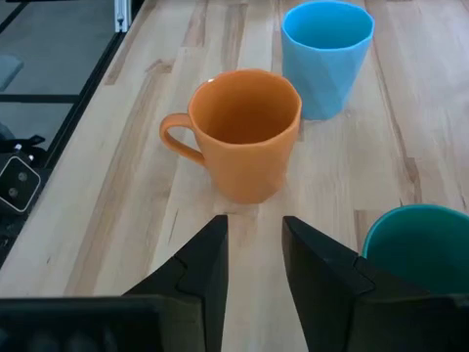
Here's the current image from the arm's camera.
[request] Suppose the orange mug at x=241, y=118 is moved to where the teal cup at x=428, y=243 now sits. Which way does it go in the image, left or right?
[reply] Right.
[request] Would moving the blue mug at x=326, y=25 a bit to the left, as the camera sees it, bring it sideways closer to the teal cup?
[reply] No.
[request] If the picture were rotated 90 degrees clockwise, would the orange mug at x=241, y=118 appear below or above the blue mug at x=326, y=25?
[reply] Above.
[request] With two side-by-side cameras at this spot, which would have the bigger pixel offset between views: the orange mug at x=241, y=118 or the teal cup?
[reply] The teal cup.
[request] Would it be correct to say the teal cup sits farther from the lens than the blue mug at x=326, y=25?
[reply] No.
